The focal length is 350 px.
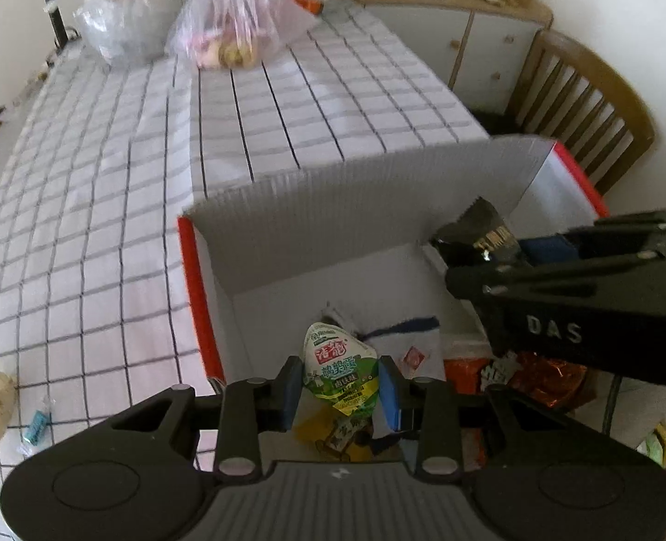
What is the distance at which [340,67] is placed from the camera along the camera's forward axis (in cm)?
42.9

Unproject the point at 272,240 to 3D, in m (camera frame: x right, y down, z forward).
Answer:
(-0.039, -0.020, 0.223)

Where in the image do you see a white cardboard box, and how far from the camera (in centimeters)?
(306, 214), 21.4 centimeters

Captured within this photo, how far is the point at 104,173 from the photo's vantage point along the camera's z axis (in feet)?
1.075

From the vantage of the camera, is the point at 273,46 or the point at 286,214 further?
the point at 273,46

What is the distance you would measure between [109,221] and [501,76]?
1.013m

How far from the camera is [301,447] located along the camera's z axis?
0.202 metres

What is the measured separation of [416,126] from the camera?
37.1 cm

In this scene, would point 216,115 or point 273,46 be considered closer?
point 216,115

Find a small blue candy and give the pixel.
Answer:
(37,427)

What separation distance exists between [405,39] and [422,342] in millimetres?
728

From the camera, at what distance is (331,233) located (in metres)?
0.240

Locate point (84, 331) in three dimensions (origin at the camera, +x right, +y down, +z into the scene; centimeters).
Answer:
(-21.9, 5.1, 24.3)

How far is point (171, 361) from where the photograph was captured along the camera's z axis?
23.9 centimetres

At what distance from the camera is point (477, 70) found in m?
0.772

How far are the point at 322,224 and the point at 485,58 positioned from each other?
2.791 ft

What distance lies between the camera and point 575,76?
2.107ft

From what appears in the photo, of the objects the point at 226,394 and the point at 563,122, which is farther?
the point at 563,122

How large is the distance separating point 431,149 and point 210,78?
372 mm
